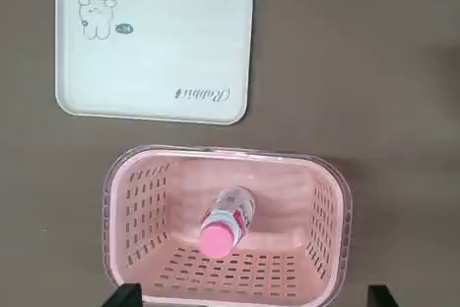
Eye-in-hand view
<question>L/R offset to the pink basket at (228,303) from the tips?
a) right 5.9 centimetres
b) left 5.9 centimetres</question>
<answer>b</answer>
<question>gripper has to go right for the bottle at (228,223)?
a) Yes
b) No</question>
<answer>b</answer>
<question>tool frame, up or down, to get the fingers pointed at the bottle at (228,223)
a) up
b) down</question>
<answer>b</answer>
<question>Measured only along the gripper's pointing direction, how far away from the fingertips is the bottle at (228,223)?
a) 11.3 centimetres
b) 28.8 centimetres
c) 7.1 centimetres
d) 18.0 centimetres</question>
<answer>b</answer>
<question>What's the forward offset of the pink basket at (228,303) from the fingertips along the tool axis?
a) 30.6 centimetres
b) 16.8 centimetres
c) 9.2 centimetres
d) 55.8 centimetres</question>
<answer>a</answer>
